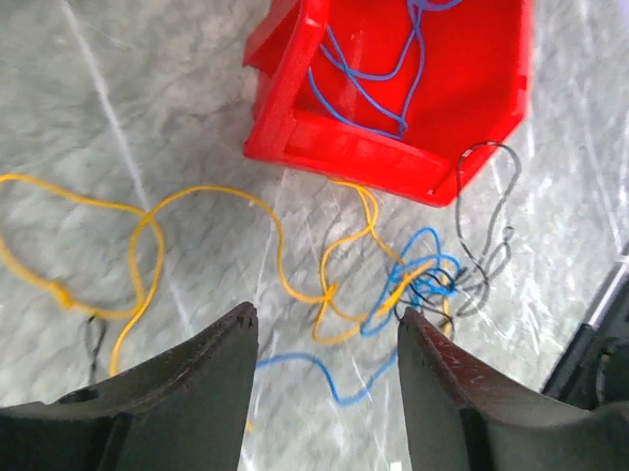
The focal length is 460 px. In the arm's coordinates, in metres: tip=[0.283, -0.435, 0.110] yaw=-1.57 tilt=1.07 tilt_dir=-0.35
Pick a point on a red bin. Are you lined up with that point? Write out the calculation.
Red bin: pixel (376, 150)
Where the gripper would land if lowered straight down: (233, 306)
Gap right in the picture ≈ 0.051 m
Gap up in the picture ≈ 0.075 m
Picture right, in the arm's axes = (cos(yaw), sin(yaw)) = (cos(-1.57), sin(-1.57)) = (0.001, -1.000)
Picture up, in the arm's axes = (-sin(yaw), cos(yaw)) = (1.000, 0.001)
Move = gap right × picture right + gap up × picture up = 0.051 × (0.001, -1.000) + 0.075 × (1.000, 0.001) = (0.075, -0.051) m
Goal = tip + move = (0.283, -0.435) + (0.075, -0.051) = (0.358, -0.486) m
Distance to move = √(0.075² + (-0.051)²) = 0.091 m
Lined up (within 0.02 m)? 0.091 ≥ 0.02, so no
